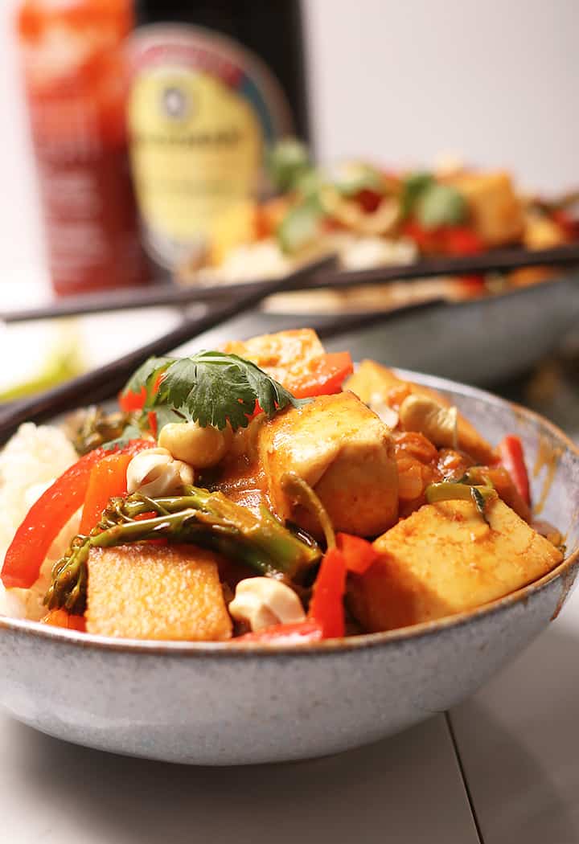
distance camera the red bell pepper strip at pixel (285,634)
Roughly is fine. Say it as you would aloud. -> Thirty-one centimetres.
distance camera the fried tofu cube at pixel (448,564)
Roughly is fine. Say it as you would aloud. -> Thirty-two centimetres.
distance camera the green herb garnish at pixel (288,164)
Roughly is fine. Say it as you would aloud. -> Sixty-four centimetres.
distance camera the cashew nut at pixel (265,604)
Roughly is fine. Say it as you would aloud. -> Thirty-one centimetres.
